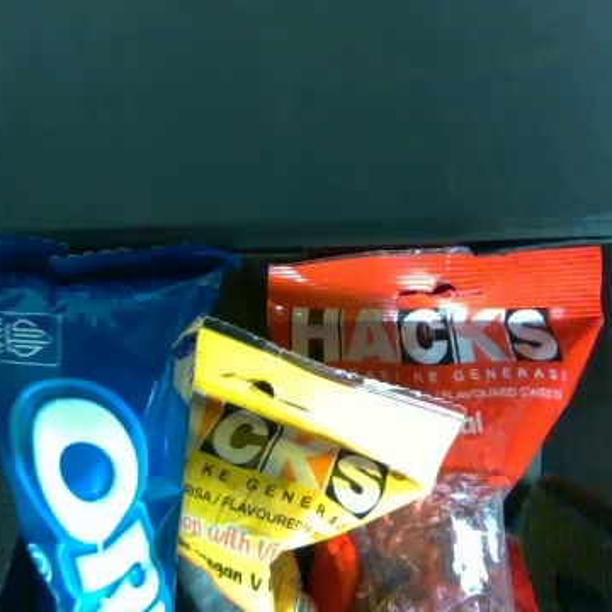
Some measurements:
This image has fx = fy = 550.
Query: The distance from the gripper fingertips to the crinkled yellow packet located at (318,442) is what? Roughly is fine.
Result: Around 6 cm
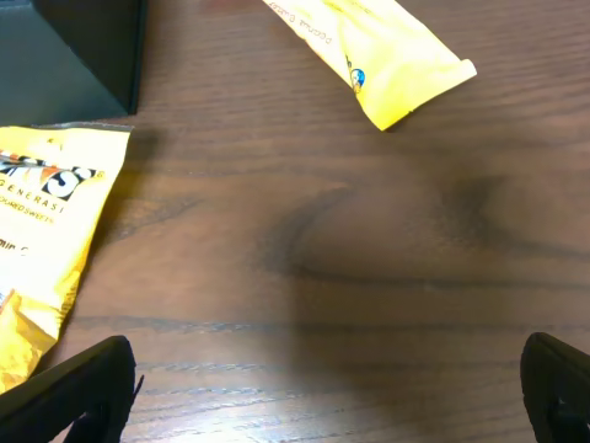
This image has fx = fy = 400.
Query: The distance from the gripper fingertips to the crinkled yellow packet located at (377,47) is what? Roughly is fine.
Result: Around 16 cm
